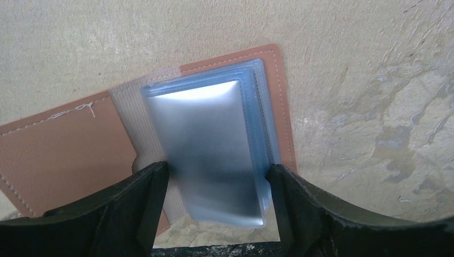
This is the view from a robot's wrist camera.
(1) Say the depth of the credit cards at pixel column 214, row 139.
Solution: 13.5 centimetres
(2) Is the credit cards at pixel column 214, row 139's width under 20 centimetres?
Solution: yep
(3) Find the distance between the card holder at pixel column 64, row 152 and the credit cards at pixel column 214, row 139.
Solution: 9.7 centimetres
